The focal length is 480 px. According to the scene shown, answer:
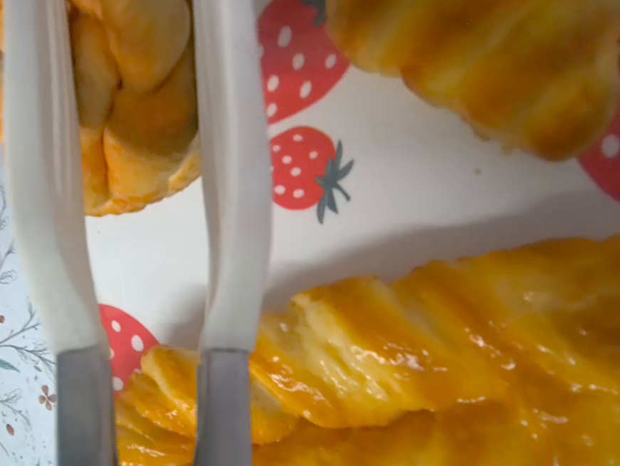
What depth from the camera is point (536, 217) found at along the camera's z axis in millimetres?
192

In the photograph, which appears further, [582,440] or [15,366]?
[15,366]

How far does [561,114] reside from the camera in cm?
16.7

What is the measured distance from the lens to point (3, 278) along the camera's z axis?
0.261 meters

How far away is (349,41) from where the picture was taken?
179 mm

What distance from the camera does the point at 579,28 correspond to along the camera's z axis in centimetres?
16.1

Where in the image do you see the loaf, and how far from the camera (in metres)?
[480,435], 0.162 metres

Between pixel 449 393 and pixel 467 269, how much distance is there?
37mm

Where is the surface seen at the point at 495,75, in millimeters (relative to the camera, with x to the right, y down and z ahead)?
(49, -41, 166)

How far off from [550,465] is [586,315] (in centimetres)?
4.1

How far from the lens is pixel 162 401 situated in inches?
7.31

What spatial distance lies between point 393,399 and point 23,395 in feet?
0.724

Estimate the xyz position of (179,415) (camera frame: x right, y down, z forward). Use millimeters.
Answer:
(-52, 69, 181)

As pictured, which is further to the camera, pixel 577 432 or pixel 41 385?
pixel 41 385

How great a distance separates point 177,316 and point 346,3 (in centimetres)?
13.9

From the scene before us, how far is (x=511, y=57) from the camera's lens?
16.3 centimetres

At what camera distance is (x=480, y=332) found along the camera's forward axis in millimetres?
164

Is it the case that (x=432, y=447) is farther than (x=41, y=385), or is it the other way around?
(x=41, y=385)

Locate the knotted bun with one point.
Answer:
[125,41]
